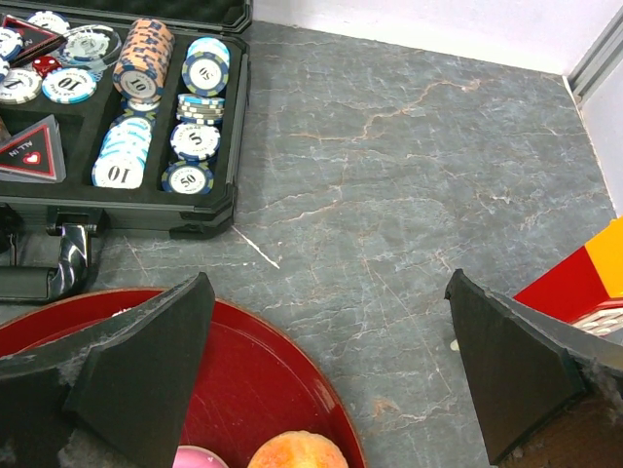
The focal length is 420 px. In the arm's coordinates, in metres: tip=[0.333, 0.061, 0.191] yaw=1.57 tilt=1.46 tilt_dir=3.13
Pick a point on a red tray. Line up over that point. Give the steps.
Red tray: pixel (263, 392)
Going straight down, the gripper lands at: (294, 392)
Gap right in the image ≈ -0.022 m
Gap up in the image ≈ -0.001 m
Image right, in the arm's axes = (cos(yaw), sin(yaw)) = (cos(1.57), sin(1.57)) = (0.001, 1.000)
Image up, in the arm's axes = (-sin(yaw), cos(yaw)) = (-1.000, 0.001)
Move = gap right × image right + gap up × image up = -0.022 × (0.001, 1.000) + (-0.001) × (-1.000, 0.001) = (0.001, -0.022) m
New position = tip + move = (0.333, 0.061) + (0.001, -0.022) = (0.334, 0.039) m
Distance to move = √(0.001² + (-0.022)²) = 0.022 m
Lined up to begin with (within 0.02 m)? 0.022 ≥ 0.02, so no
